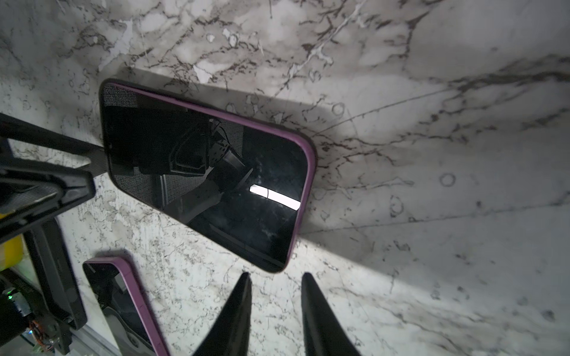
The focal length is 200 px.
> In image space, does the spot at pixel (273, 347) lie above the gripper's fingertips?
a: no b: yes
a
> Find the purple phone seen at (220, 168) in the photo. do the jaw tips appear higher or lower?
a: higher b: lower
b
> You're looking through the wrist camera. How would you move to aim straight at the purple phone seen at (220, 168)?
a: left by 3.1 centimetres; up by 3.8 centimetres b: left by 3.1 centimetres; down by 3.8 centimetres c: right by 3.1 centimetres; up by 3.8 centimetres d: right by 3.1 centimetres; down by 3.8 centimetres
a
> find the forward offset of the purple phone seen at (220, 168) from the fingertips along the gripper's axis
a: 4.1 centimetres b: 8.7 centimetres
a
